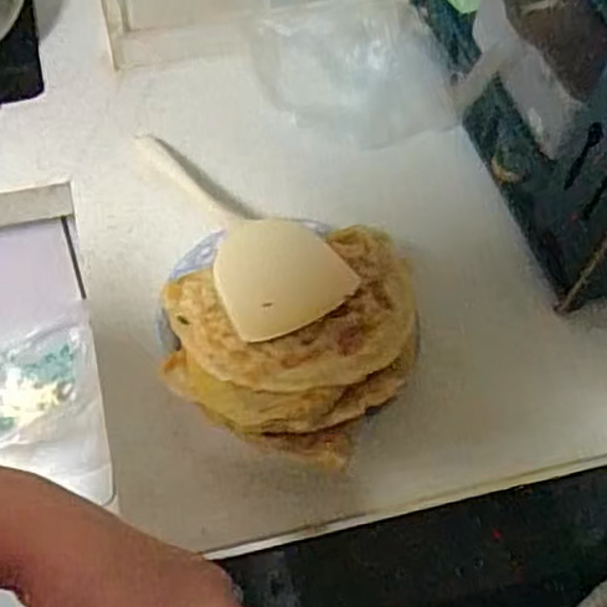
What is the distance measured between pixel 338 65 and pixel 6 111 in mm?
351

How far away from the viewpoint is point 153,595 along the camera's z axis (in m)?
0.33

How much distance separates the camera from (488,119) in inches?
28.96

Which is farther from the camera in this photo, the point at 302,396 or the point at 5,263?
the point at 5,263

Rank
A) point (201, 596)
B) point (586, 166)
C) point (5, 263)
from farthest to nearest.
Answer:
point (5, 263) → point (586, 166) → point (201, 596)

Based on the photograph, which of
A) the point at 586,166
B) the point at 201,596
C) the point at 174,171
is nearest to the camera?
the point at 201,596

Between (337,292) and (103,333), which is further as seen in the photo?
(103,333)

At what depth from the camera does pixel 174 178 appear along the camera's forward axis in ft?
2.35

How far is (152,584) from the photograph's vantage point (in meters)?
0.33

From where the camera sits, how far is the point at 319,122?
0.79m

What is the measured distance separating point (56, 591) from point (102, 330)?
344mm

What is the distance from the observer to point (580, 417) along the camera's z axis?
0.64 metres

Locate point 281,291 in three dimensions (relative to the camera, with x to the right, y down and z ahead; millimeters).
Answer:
(-16, -9, 567)

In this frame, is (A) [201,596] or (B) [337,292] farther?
(B) [337,292]

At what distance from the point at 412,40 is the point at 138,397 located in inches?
18.33

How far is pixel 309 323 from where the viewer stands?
566mm

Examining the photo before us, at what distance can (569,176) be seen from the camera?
0.64m

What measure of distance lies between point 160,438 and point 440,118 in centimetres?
41.4

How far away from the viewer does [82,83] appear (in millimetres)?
820

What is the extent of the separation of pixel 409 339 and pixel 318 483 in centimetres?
12.5

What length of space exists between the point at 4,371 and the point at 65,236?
0.942ft

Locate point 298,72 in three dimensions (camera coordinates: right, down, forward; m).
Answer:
(-0.005, -0.245, 0.818)

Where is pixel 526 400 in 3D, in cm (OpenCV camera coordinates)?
(17.9, 7.7, 65.0)
